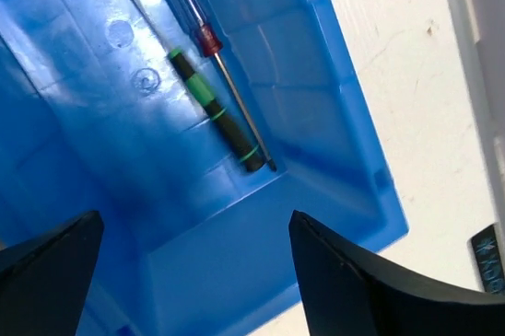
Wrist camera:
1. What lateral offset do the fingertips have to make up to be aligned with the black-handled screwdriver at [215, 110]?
Right 0.9cm.
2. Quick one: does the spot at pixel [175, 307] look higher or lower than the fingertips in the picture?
Lower.
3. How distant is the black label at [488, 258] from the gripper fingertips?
37.3cm.
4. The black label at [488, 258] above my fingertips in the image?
No.
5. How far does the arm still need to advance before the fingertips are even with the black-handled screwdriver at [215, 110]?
9.9cm.
